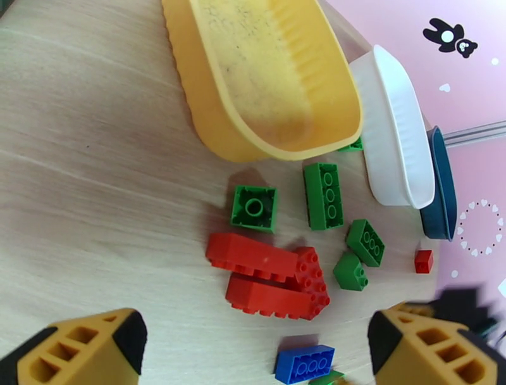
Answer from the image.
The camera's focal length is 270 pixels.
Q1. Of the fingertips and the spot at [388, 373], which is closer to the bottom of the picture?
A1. the spot at [388, 373]

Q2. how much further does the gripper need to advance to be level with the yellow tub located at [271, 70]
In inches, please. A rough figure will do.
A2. approx. 9 in

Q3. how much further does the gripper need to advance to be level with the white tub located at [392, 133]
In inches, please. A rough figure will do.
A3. approx. 9 in

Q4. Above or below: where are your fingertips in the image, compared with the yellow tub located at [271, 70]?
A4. below

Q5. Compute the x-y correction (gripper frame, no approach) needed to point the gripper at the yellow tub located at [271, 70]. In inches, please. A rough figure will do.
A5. right: 1 in and up: 3 in

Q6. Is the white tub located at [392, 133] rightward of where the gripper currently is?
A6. yes

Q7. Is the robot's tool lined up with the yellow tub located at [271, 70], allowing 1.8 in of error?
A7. no

